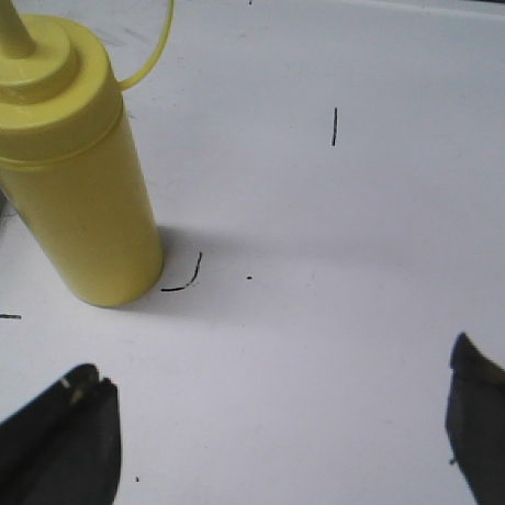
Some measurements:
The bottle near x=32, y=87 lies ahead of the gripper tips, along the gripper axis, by 10.4 centimetres.
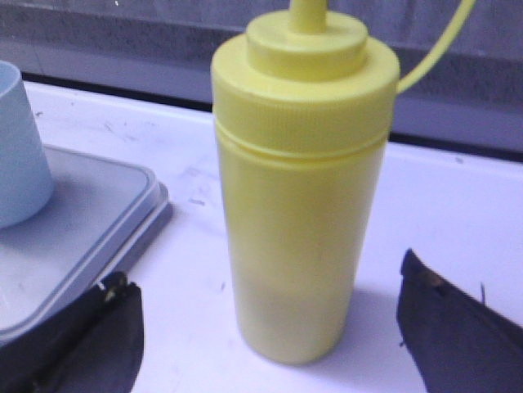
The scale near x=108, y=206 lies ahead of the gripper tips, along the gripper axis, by 14.6 centimetres.
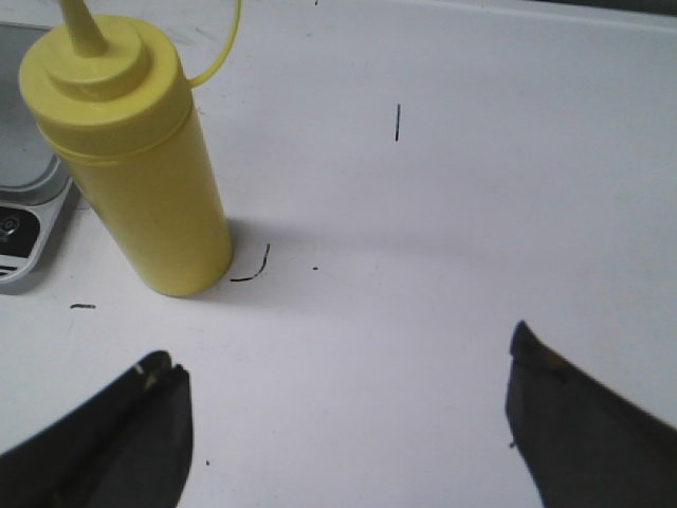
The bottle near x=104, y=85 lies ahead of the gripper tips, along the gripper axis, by 10.3 centimetres.
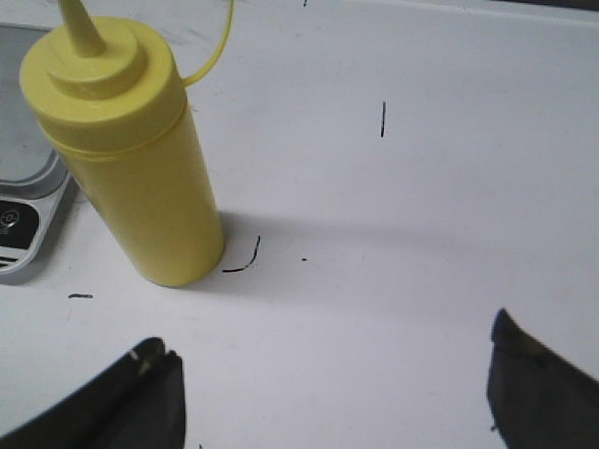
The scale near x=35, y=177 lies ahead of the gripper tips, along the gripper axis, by 22.3 centimetres.
